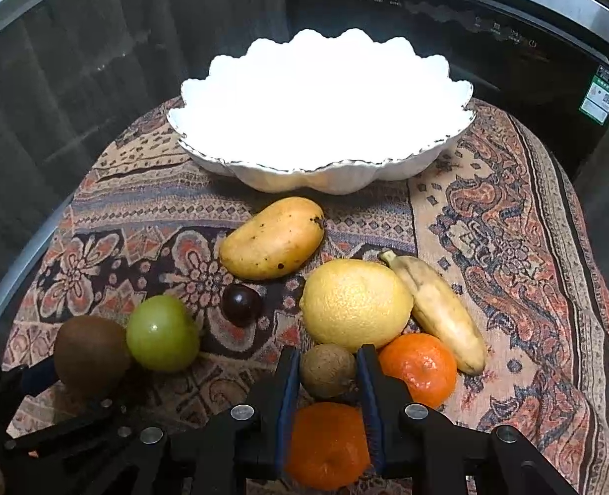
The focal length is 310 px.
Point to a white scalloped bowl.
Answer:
(323, 175)

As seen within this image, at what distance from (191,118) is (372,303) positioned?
0.238 metres

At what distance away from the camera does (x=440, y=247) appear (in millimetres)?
216

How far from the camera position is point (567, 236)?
0.208m

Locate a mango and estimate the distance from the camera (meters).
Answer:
[274, 237], 0.197 meters

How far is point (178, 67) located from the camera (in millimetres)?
436

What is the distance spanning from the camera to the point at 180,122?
24.6 cm

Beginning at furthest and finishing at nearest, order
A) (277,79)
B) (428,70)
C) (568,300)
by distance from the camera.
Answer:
(277,79), (428,70), (568,300)

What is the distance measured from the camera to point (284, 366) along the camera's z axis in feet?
0.329

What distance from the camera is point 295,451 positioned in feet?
0.395

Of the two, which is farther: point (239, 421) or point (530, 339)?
point (530, 339)

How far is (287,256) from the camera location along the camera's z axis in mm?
197

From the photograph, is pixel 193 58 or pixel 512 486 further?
pixel 193 58

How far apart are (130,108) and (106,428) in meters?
0.480

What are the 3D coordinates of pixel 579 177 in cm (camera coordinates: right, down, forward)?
(43.9, -12.8, 33.6)

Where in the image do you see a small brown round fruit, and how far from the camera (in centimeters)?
(328,369), 10.8 centimeters

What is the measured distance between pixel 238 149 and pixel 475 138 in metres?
0.255

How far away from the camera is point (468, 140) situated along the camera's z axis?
28.7 cm

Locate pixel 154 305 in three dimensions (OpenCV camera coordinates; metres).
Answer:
(-0.091, 0.033, 0.167)

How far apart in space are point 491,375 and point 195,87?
0.370 m
